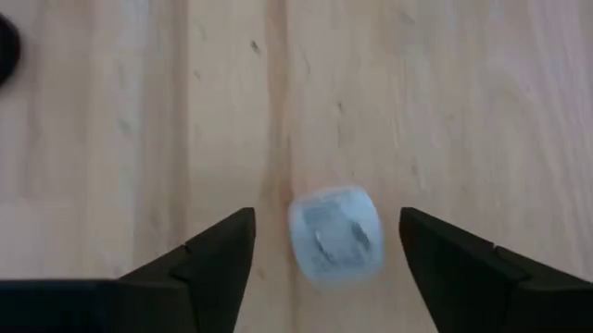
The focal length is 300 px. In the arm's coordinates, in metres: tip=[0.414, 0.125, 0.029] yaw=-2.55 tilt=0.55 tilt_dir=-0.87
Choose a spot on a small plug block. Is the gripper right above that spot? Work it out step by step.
Small plug block: pixel (334, 230)
Going straight down, the gripper lands at: (327, 219)
Gap right in the picture ≈ 0.003 m
Gap up in the picture ≈ -0.004 m
Picture right, in the arm's axes = (cos(yaw), sin(yaw)) = (cos(-2.55), sin(-2.55)) = (-0.830, -0.558)
Picture up, in the arm's axes = (-sin(yaw), cos(yaw)) = (0.558, -0.830)
Move = gap right × picture right + gap up × picture up = 0.003 × (-0.830, -0.558) + (-0.004) × (0.558, -0.830) = (-0.005, 0.002) m
Goal = tip + move = (0.414, 0.125) + (-0.005, 0.002) = (0.409, 0.127) m
Length of the move = √((-0.005)² + 0.002²) = 0.005 m
Lined up (within 0.02 m)? 0.005 < 0.02, so yes
